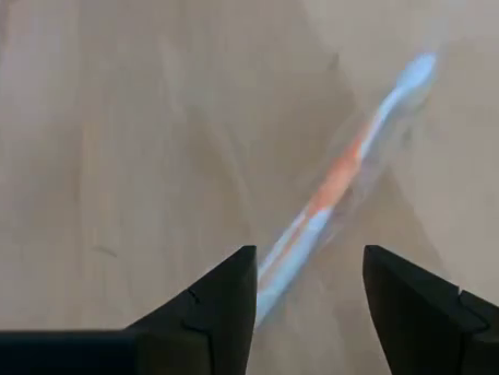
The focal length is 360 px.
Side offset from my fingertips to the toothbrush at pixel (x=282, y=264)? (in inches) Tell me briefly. For the toothbrush at pixel (x=282, y=264): 0.3 in to the left.
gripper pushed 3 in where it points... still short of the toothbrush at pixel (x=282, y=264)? nope
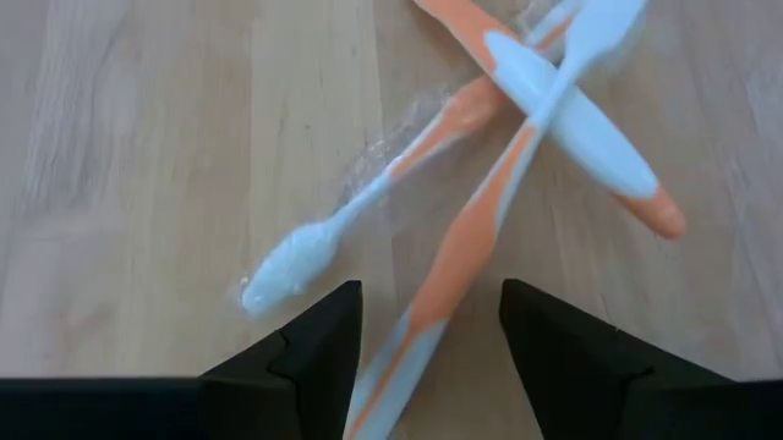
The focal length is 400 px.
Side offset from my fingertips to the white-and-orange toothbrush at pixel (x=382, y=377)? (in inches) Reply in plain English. For the white-and-orange toothbrush at pixel (x=382, y=377): 0.5 in to the left.
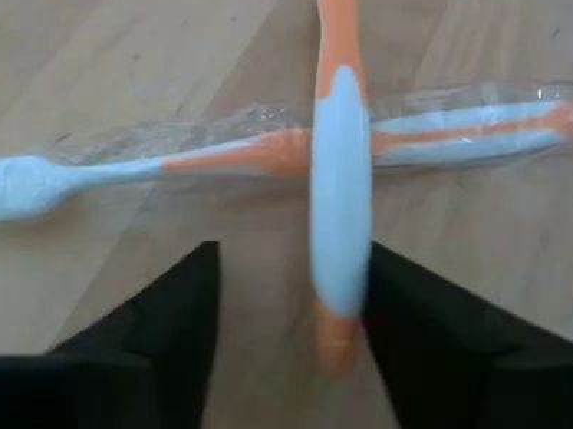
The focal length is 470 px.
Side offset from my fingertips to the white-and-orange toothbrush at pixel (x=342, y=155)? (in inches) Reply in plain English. For the white-and-orange toothbrush at pixel (x=342, y=155): 0.5 in to the right.
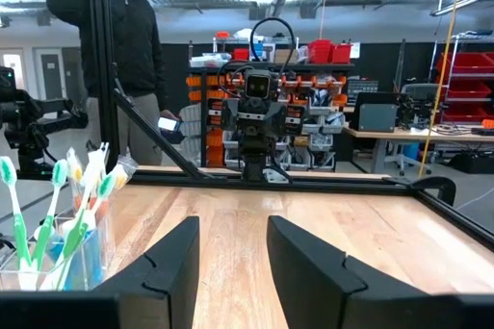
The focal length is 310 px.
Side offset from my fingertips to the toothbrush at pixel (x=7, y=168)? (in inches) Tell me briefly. For the toothbrush at pixel (x=7, y=168): 8.8 in to the left.
